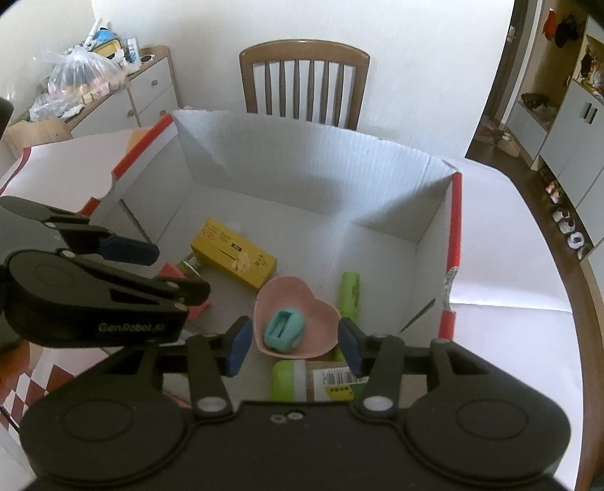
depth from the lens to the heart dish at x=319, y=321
8.7 in
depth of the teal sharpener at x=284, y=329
8.4 in
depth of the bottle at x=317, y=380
6.9 in
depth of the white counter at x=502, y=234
11.9 in
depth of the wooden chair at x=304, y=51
30.8 in
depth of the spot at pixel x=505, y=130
75.9 in
